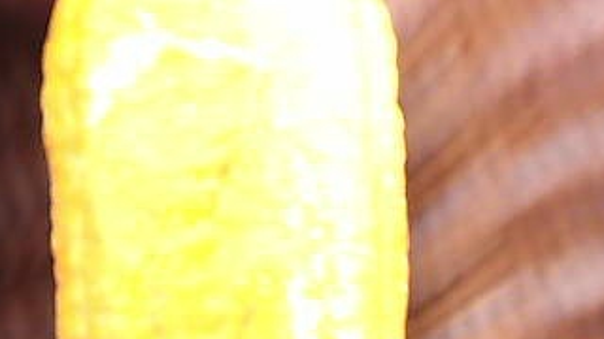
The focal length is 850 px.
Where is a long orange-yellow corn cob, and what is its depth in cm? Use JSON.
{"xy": [227, 304], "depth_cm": 8.9}
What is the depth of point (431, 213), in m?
0.17
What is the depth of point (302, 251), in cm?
9.0
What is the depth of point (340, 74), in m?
0.09
